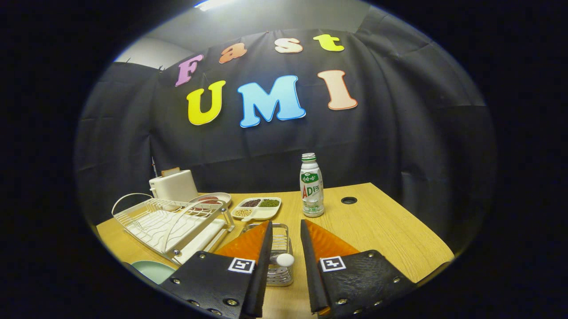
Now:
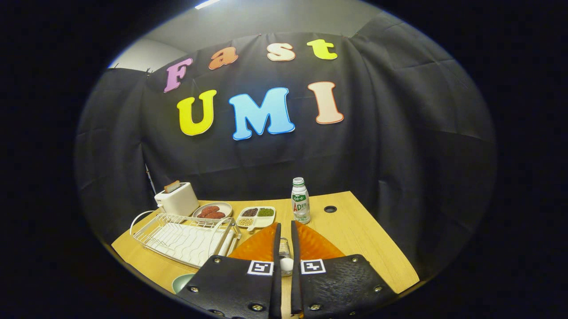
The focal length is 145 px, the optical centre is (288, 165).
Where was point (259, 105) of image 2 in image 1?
[268, 92]
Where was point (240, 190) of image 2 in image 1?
[246, 183]
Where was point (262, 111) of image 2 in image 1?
[271, 98]
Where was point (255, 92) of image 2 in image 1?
[264, 81]
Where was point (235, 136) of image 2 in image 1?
[242, 124]
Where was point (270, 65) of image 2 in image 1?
[278, 57]
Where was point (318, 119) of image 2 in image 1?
[331, 105]
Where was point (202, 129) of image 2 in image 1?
[209, 118]
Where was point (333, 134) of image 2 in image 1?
[347, 121]
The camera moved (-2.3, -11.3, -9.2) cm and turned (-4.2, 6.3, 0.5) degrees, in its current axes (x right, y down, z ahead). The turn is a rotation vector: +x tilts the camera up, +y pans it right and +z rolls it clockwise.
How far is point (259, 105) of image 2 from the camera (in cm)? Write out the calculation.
Match in image 1: (268, 92)
Lens distortion: too large to triangulate
Depth by eye ≈ 71.4 cm
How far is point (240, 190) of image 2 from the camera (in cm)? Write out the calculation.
Match in image 1: (246, 183)
Lens distortion: too large to triangulate
Depth by eye ≈ 82.2 cm
